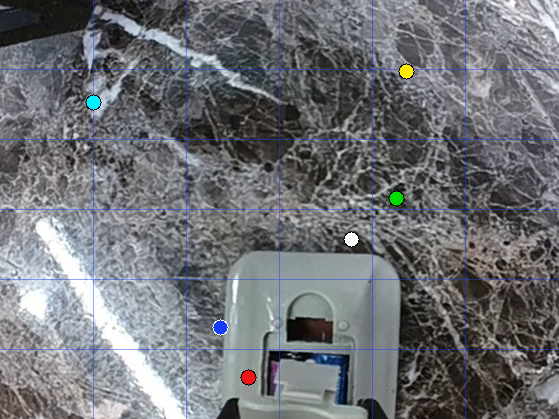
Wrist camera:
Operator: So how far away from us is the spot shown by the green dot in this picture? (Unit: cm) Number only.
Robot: 13.9
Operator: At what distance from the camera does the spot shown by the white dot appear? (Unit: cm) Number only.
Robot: 13.8
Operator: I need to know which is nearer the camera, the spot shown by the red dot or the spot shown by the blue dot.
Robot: spot shown by the red dot
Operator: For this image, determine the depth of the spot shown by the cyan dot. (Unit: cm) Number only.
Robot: 15.9
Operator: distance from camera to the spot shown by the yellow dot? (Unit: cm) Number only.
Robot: 14.8
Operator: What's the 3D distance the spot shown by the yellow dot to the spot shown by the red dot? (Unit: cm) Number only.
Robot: 11.4
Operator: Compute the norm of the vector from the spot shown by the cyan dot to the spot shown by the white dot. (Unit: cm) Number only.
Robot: 11.1
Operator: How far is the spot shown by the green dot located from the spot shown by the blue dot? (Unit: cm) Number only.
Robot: 7.0
